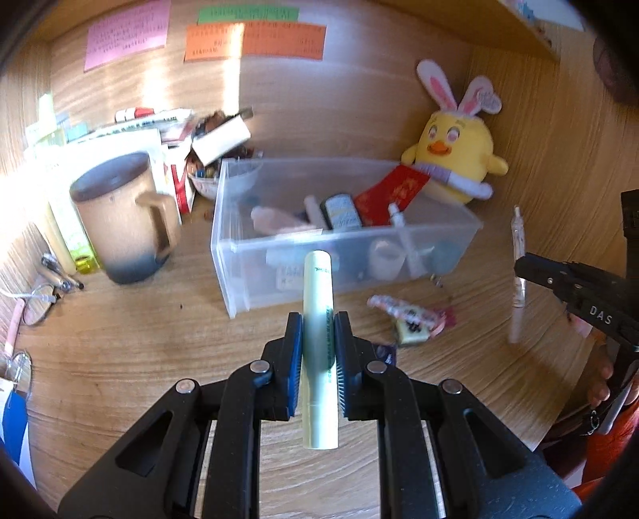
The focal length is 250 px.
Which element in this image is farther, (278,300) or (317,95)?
(317,95)

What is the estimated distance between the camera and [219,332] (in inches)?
7.15

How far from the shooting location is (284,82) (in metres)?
0.30

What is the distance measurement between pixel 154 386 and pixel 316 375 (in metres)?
0.13

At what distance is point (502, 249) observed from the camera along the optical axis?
0.32 meters

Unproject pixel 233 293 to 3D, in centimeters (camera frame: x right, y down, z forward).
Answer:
(-6.6, 2.7, 17.9)

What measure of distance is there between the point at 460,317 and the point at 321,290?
17.5 centimetres

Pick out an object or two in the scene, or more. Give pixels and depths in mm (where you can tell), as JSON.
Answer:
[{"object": "lidded mug", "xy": [123, 220], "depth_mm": 156}, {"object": "pen", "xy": [518, 255], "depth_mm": 161}, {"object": "clear plastic bin", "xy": [236, 255]}, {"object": "red packet", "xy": [393, 191], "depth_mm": 298}, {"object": "pale green tube", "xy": [318, 343], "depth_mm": 108}]

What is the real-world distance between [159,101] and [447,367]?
1.574ft

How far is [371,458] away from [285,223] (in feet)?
0.73

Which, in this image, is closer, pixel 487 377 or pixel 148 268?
pixel 487 377

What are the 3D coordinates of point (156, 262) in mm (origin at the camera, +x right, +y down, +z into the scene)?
(-162, 4, 206)

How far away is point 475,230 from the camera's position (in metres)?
0.22

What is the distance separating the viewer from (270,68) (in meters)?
0.28

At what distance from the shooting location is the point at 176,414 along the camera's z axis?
5.1cm

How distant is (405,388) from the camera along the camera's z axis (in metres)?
0.06

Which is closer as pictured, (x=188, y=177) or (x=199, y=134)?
(x=199, y=134)

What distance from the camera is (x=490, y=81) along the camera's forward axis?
29.0cm
